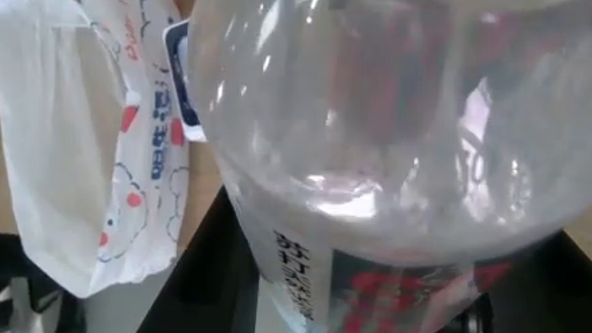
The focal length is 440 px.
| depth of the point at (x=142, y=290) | 172.6 centimeters |
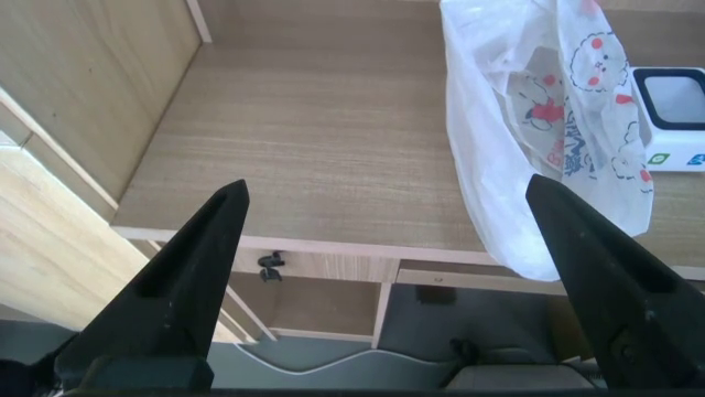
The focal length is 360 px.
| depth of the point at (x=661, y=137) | 40.0 centimeters |
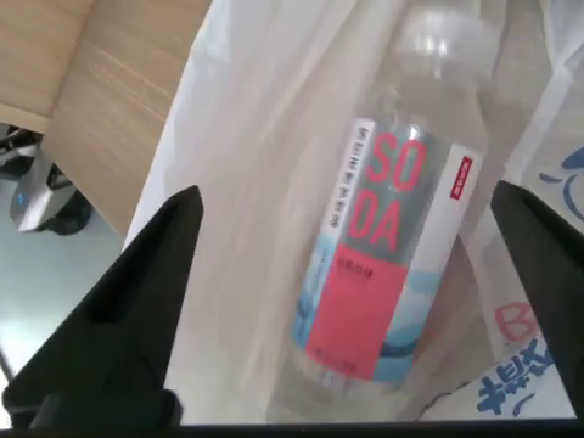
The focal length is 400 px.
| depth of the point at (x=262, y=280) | 19.4 centimeters |
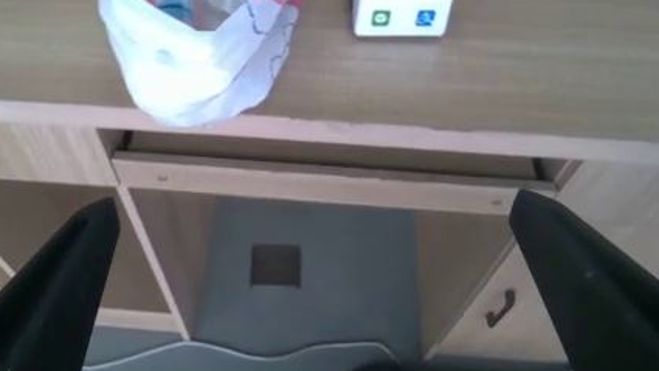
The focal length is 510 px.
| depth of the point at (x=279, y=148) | 57.6 centimeters |
